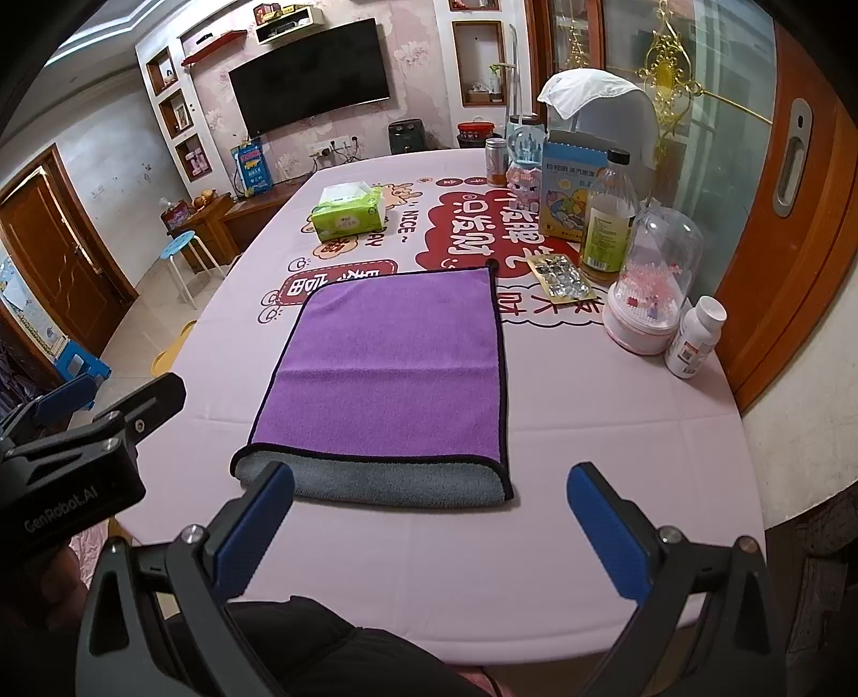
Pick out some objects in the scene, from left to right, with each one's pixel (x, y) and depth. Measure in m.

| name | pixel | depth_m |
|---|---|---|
| blue and white stool | [176, 245] | 1.623 |
| blue cardboard box | [256, 178] | 1.984 |
| green tissue box | [344, 209] | 0.556 |
| purple and gray towel | [387, 390] | 0.370 |
| black speaker box | [406, 135] | 1.655 |
| metal can | [495, 148] | 0.595 |
| blue cardboard box | [568, 172] | 0.415 |
| clear bottle with black cap | [612, 207] | 0.345 |
| clear dome container | [658, 272] | 0.298 |
| white pill bottle | [700, 330] | 0.271 |

